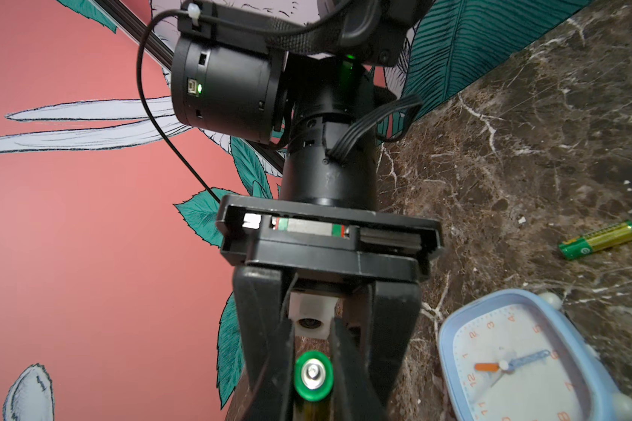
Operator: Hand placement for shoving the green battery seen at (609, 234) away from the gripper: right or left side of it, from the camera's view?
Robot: left
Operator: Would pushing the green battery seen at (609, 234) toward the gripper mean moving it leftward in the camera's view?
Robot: yes
